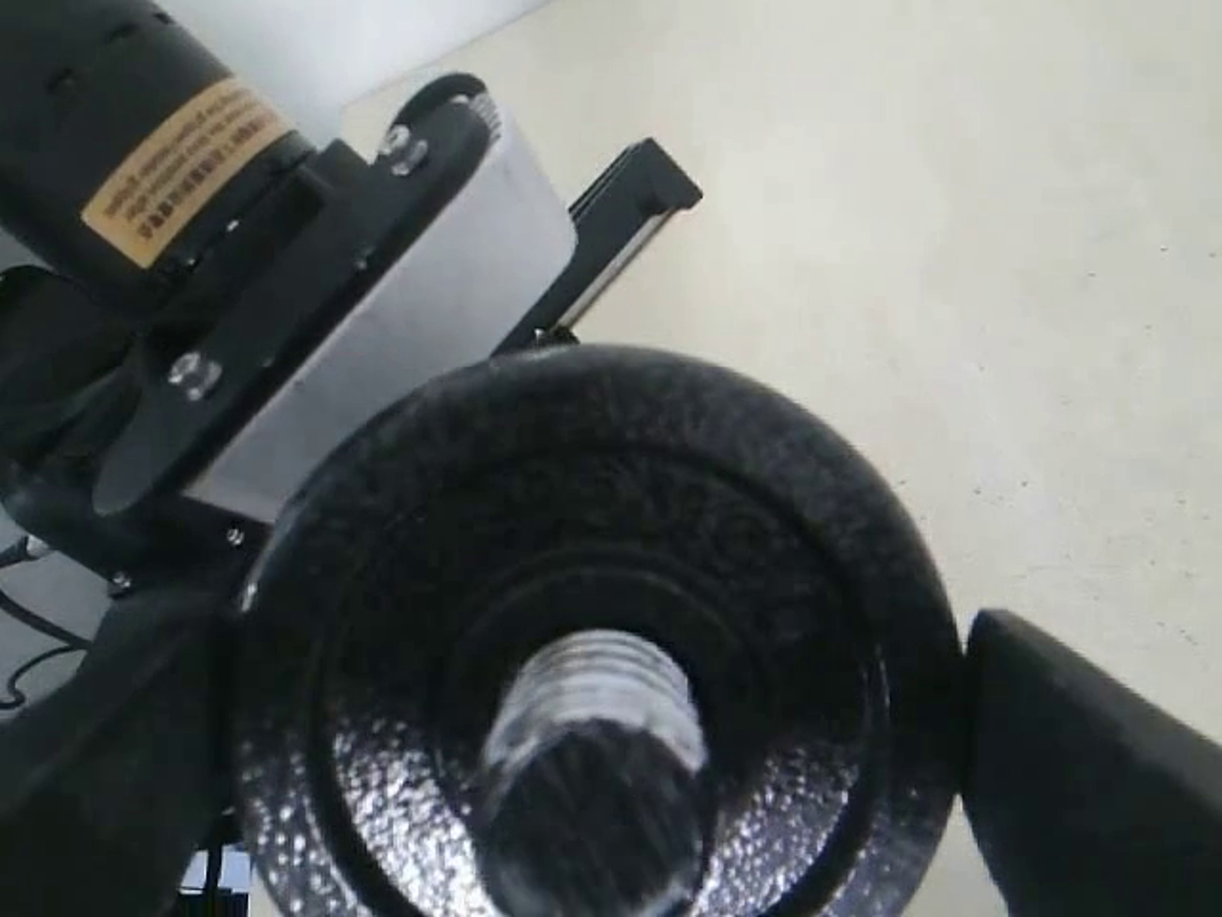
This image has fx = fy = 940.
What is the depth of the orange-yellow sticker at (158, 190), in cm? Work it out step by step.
True size ≈ 3.6 cm
Edges: (106, 242), (257, 95)
Apparent size = √((257 - 106)² + (242 - 95)²) = 211 px
Depth = focal length × true size / apparent size = 940 × 3.6 / 211 = 16.0 cm
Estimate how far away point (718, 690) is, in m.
0.095
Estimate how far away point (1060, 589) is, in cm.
35.0
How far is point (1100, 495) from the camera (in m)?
0.368
